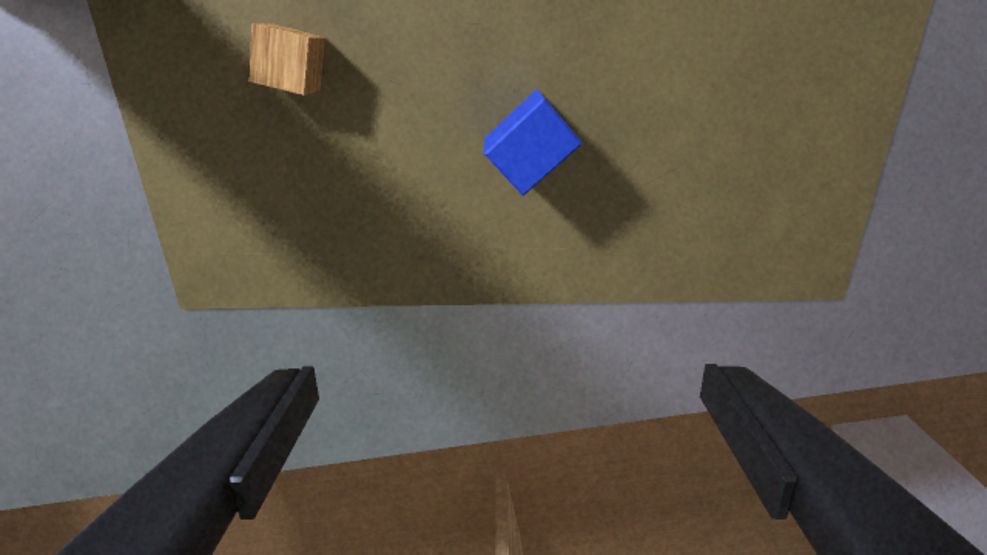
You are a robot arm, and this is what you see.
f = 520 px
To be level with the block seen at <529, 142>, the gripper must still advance 8.2 in.
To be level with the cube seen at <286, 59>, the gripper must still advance 8.8 in.
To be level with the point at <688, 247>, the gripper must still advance 10.4 in.
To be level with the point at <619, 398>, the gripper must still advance 10.8 in.
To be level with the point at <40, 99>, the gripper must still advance 10.1 in.
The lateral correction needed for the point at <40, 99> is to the left.
